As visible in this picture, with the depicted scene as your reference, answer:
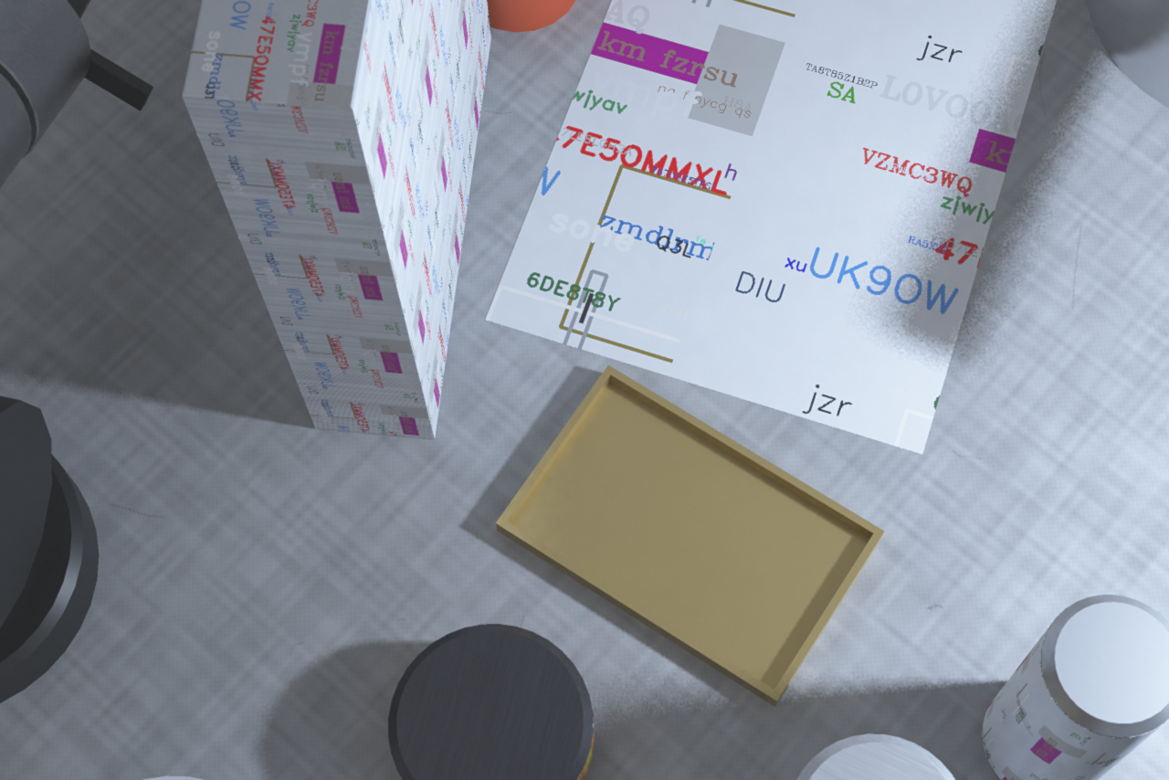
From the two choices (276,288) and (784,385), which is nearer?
(276,288)

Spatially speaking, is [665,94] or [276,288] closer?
[276,288]

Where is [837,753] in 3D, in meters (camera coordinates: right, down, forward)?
(0.092, 0.132, 0.705)

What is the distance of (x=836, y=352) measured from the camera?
89.8cm

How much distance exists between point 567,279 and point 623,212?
0.144ft

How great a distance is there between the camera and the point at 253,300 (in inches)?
35.94

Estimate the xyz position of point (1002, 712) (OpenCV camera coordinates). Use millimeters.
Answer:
(168, 130, 781)

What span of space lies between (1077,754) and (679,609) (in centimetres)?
19.0

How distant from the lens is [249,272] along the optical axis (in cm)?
91.9

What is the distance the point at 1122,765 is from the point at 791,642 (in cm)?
14.8

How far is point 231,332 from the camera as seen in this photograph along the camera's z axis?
907 millimetres

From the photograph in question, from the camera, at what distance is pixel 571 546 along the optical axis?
861mm

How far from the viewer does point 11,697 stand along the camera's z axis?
0.843 m

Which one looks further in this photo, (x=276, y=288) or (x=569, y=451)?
(x=569, y=451)

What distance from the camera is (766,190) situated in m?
0.930

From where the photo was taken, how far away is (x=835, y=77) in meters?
0.953

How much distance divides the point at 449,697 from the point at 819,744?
0.524 feet
